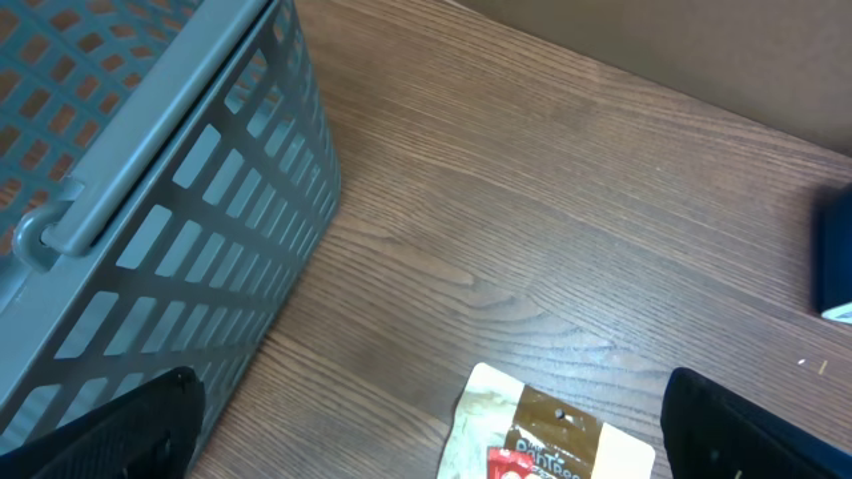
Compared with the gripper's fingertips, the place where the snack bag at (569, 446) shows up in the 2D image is lower.
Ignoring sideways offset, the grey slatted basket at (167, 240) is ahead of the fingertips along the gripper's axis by 8.7 centimeters.
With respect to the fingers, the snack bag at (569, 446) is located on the right.
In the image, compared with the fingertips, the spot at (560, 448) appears lower.
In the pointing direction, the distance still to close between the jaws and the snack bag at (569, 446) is 16.4 centimeters.
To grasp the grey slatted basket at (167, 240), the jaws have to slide left.
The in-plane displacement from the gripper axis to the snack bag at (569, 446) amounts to 11.3 centimeters to the right and 22.5 centimeters down.
